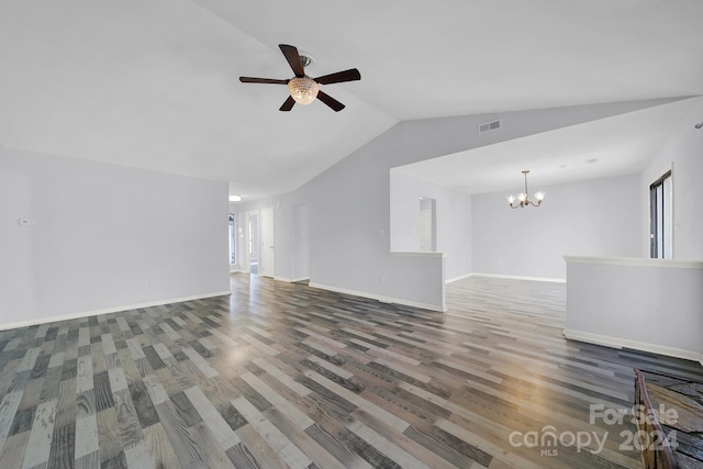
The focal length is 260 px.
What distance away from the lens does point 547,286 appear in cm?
617

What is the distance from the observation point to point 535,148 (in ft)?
12.9

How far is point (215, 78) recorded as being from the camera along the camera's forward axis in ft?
10.2

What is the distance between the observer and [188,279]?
534 centimetres

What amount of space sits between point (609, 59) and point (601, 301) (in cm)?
251

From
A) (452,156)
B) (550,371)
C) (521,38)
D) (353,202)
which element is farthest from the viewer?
(353,202)

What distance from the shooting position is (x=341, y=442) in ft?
5.21

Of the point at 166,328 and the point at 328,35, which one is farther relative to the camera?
the point at 166,328

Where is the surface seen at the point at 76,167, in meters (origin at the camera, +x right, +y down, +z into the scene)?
(-4.35, -1.06, 4.18)

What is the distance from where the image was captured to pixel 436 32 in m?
2.10

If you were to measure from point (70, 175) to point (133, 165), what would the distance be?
2.65 feet

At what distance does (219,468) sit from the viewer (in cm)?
141

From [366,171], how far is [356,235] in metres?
1.34

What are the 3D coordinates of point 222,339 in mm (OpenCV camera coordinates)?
(-1562, 1276, 3195)

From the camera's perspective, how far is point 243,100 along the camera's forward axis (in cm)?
354

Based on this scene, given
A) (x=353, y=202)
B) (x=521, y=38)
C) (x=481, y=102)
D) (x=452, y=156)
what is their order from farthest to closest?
(x=353, y=202) > (x=452, y=156) > (x=481, y=102) > (x=521, y=38)

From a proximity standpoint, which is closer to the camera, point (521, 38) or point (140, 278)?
point (521, 38)

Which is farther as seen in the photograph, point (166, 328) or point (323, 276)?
point (323, 276)

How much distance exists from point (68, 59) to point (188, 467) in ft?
12.2

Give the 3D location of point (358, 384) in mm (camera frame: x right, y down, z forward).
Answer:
(60, 1255, 2201)

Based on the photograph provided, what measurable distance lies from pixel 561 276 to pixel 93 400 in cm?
858

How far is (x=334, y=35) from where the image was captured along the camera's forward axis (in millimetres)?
2389

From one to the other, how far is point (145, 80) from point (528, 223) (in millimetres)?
8419
